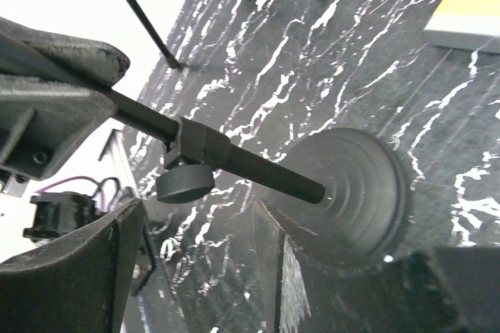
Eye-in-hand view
Distance from the claw tips to the yellow-and-grey block at pixel (466, 27) is estimated at 188 mm.
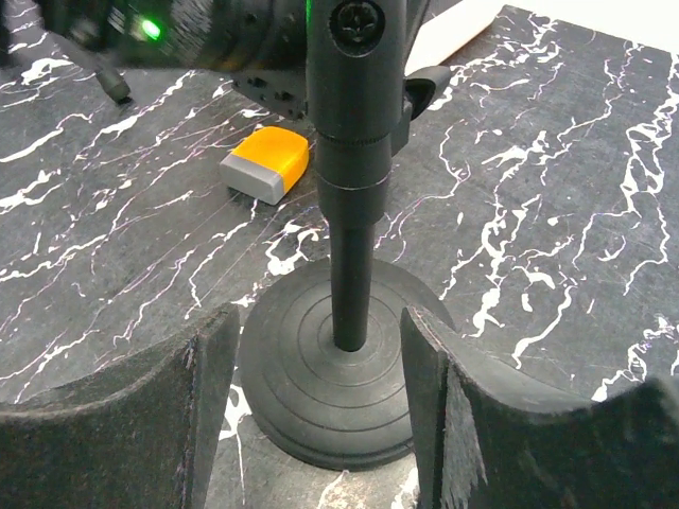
Distance from the claw tips to the yellow-and-grey block at pixel (263, 167) is estimated at 169 mm.
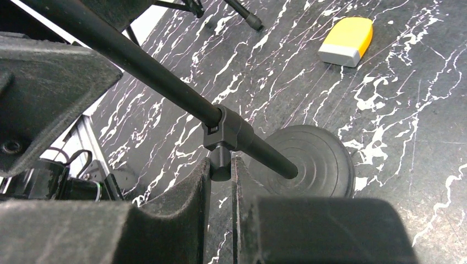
Distance from the claw tips to the yellow block at pixel (347, 40) is estimated at 208 mm.
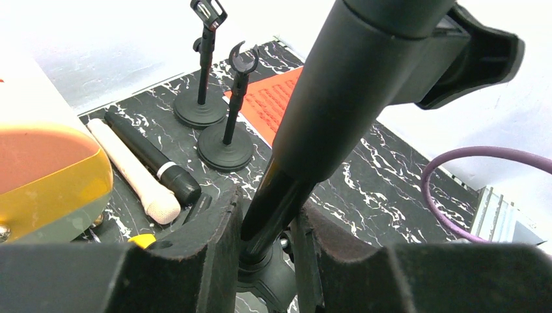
Distance from the claw tips to the cream microphone at pixel (159, 202) is estimated at 318 mm.
